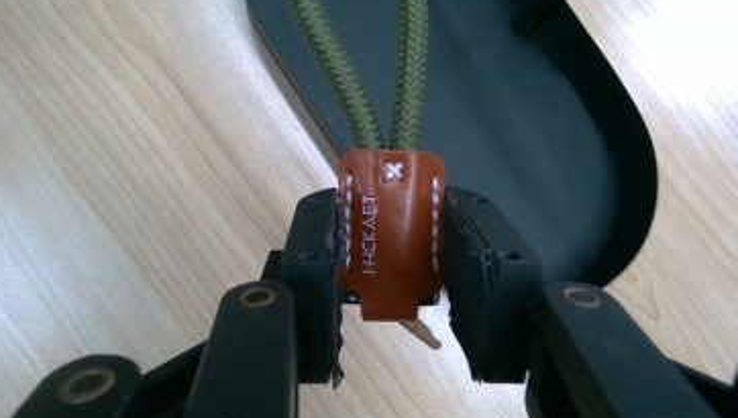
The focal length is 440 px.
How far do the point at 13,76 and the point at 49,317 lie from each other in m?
0.13

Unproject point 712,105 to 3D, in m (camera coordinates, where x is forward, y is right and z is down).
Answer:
(0.293, 0.224, -0.068)

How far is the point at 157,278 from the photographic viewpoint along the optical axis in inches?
9.35

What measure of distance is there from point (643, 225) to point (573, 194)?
0.04m

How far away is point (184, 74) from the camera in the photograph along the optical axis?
9.74 inches

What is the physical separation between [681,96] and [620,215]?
0.09m

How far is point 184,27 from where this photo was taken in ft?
0.82

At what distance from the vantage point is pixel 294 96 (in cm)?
25.5

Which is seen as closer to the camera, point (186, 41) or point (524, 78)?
point (186, 41)

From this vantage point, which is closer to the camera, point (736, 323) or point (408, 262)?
point (408, 262)

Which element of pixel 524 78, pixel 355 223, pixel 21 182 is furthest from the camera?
pixel 524 78

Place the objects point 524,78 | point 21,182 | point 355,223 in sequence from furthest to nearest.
point 524,78, point 21,182, point 355,223

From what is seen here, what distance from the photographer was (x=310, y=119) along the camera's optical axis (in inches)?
10.07

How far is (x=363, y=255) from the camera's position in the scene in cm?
9.6

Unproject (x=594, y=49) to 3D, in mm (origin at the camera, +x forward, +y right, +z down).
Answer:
(251, 127, -90)

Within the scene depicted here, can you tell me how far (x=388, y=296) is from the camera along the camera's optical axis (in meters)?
0.10

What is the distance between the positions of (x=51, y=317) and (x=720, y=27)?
0.44m

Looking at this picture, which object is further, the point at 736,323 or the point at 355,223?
the point at 736,323

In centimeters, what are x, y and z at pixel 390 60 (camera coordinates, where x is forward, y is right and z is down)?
(26.4, 1.3, -8.9)

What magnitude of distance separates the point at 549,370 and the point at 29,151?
27.3 cm

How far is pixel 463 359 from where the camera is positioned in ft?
0.84

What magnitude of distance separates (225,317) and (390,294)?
1.59 inches

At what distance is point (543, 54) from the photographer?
27.7cm
